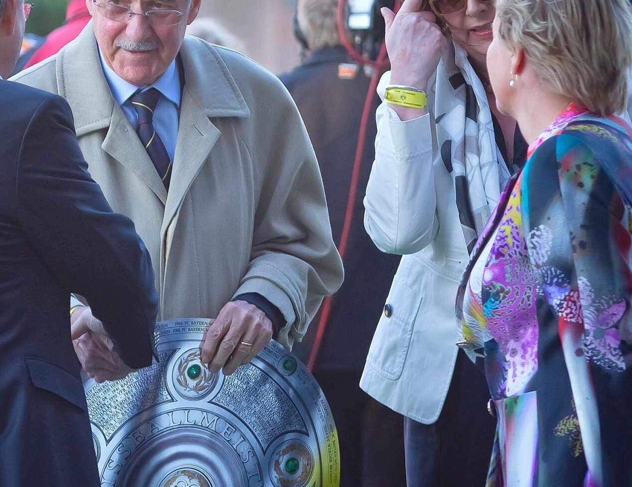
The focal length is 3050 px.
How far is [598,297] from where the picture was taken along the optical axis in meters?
4.54

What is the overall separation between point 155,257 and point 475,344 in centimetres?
124

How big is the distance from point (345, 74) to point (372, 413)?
1038 millimetres

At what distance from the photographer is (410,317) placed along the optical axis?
20.1 feet

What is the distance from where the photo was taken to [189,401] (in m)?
5.92

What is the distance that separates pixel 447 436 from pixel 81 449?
1.03m

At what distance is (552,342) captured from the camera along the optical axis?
4.68 m

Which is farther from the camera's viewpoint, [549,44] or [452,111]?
[452,111]

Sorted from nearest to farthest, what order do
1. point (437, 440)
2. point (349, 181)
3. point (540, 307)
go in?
1. point (540, 307)
2. point (437, 440)
3. point (349, 181)

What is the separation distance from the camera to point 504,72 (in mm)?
4988

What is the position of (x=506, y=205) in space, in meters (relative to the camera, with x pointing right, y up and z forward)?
(0.31, 0.06, 4.96)

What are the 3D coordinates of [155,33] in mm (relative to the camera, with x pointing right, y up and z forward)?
(-324, 423, 6138)

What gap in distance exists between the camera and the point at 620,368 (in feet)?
14.9

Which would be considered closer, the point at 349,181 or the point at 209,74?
the point at 209,74

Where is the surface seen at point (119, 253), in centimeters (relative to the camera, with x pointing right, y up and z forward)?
(-33, -2, 520)

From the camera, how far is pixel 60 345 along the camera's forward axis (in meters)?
5.21

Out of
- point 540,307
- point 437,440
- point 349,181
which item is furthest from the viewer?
point 349,181

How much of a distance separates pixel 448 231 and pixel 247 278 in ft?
1.47

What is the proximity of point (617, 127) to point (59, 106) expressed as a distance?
953mm

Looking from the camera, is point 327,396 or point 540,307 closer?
point 540,307

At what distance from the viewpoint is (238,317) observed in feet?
19.7

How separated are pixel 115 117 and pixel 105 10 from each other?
0.73 feet

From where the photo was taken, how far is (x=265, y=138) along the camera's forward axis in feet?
21.5
